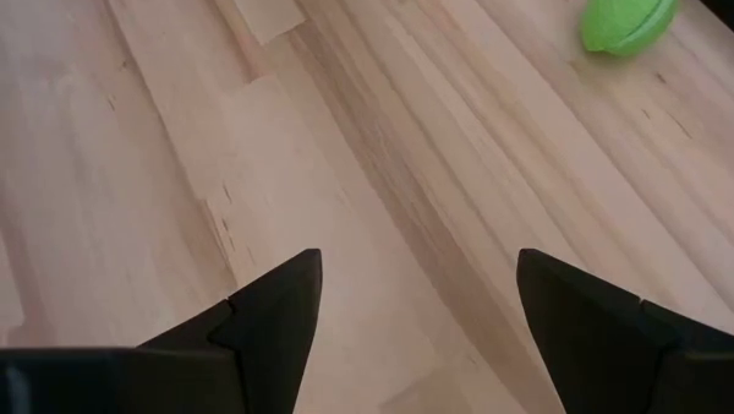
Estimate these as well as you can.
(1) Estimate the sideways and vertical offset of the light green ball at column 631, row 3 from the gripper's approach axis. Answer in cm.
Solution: right by 14.4 cm, up by 8.3 cm
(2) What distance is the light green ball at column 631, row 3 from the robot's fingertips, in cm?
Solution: around 24.7 cm
